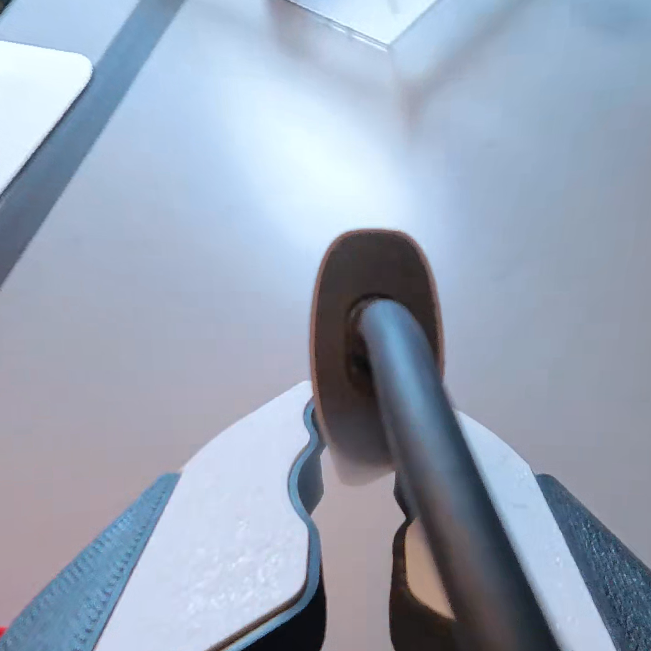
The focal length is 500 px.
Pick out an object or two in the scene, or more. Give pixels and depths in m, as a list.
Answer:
- white table [603,344]: 0.223 m
- grey USB hub [344,292]: 0.104 m

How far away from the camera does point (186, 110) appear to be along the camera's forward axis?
1.300 feet

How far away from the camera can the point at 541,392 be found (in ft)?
0.721

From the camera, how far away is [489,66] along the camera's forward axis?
13.13 inches

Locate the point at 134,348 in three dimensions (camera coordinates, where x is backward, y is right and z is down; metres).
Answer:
(-0.300, -0.108, 0.017)

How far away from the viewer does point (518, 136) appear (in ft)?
0.982

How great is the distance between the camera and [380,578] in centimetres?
19.7

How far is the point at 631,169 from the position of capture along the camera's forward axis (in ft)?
0.877

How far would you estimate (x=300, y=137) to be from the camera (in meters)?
0.350

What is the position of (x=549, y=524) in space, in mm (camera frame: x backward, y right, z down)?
(-76, 38, 33)

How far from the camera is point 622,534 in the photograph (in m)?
0.180
